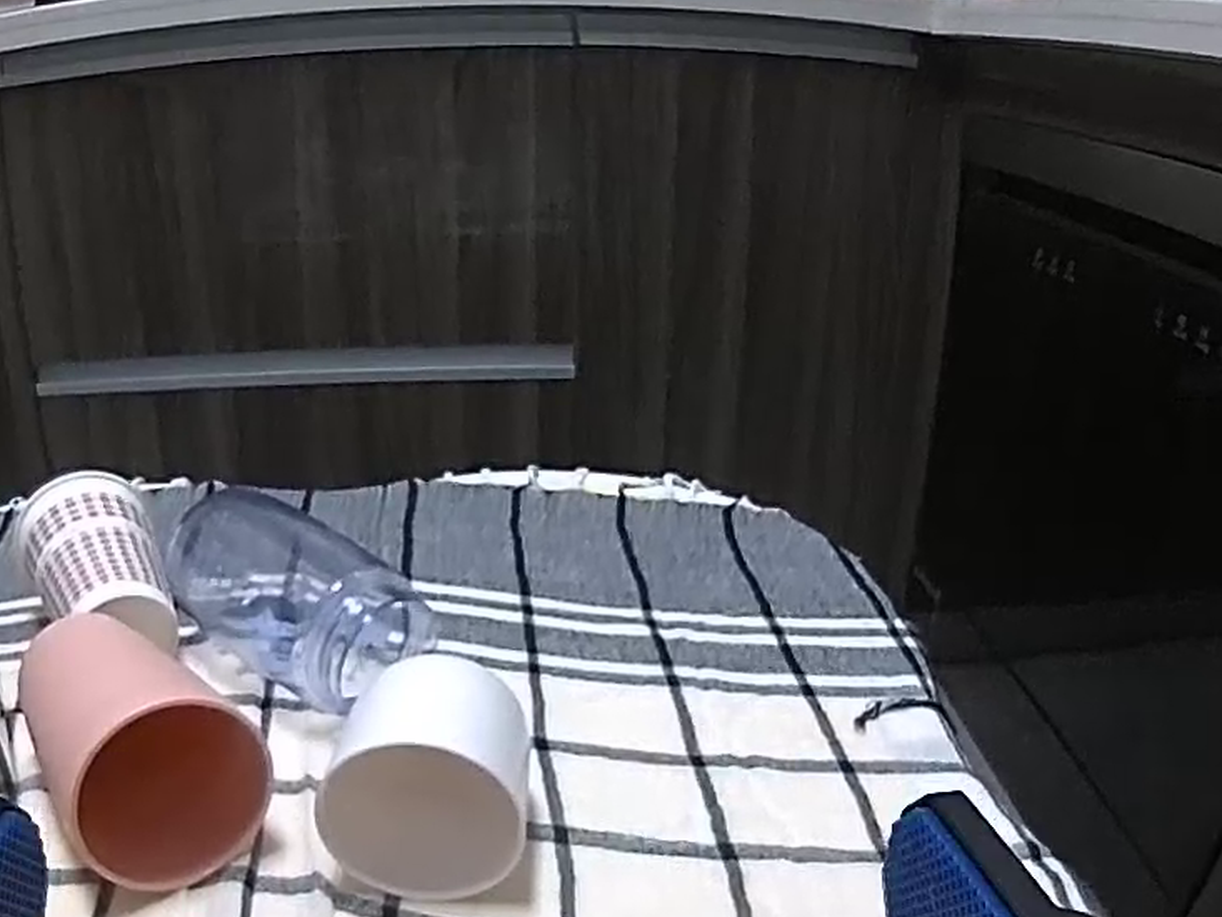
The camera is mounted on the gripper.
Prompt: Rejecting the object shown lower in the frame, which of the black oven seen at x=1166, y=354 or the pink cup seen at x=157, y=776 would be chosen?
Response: the black oven

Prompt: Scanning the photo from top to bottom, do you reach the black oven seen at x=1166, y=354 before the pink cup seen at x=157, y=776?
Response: yes

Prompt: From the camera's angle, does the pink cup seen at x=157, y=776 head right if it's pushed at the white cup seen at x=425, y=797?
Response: yes

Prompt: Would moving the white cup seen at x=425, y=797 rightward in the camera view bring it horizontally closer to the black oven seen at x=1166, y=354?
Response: yes

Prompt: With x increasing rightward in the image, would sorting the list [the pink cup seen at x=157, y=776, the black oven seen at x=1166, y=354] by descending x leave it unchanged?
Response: no

